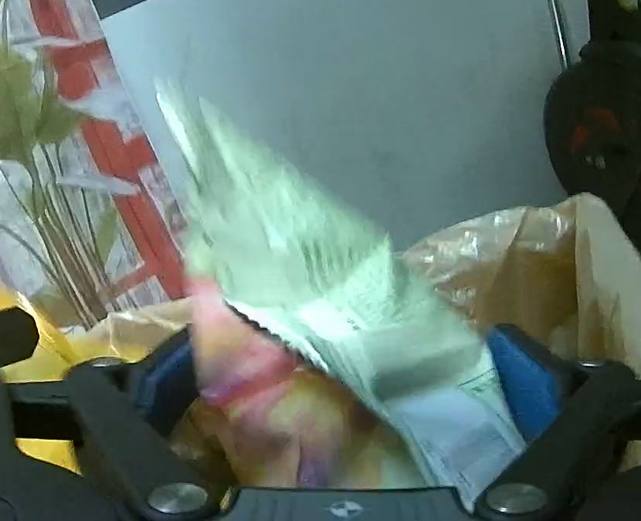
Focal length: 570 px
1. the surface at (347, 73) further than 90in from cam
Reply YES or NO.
NO.
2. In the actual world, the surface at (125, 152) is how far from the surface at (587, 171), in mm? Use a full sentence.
The direct distance between the surface at (125, 152) and the surface at (587, 171) works out to 1065mm.
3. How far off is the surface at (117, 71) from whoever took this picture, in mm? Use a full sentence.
The surface at (117, 71) lies at roughly 769mm from the camera.
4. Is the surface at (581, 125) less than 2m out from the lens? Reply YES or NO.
YES.
